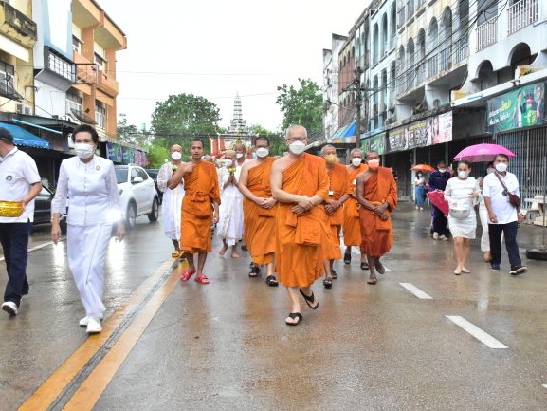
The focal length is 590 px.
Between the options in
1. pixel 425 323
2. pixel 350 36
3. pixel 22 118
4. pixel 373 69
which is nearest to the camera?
pixel 425 323

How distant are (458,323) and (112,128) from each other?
38.2m

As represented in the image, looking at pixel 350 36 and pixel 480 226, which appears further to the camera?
pixel 350 36

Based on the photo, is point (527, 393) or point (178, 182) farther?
point (178, 182)

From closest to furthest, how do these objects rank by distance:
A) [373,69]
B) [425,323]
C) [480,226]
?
[425,323] < [480,226] < [373,69]

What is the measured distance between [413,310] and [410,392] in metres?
2.30

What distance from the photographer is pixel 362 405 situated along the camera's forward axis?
3382 millimetres

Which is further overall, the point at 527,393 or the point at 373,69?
the point at 373,69

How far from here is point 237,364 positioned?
415cm

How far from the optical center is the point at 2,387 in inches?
146

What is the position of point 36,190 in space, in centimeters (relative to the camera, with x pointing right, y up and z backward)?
(-230, 15, -582)

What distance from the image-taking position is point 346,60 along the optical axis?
45.1 meters

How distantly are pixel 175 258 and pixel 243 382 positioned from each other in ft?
19.7

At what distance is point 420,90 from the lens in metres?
25.9

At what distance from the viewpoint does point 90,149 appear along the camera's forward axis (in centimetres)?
515

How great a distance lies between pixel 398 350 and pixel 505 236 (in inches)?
180

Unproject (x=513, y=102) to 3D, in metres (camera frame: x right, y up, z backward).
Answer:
(6.31, 2.70, -15.52)

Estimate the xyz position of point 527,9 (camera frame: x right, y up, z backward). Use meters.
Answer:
(6.88, 5.32, -15.96)

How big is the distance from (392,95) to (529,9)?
1473cm

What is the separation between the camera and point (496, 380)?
379 centimetres

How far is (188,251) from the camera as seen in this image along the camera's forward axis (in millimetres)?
7396

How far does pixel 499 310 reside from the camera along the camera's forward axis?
19.2 ft

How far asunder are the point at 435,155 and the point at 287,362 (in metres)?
23.2
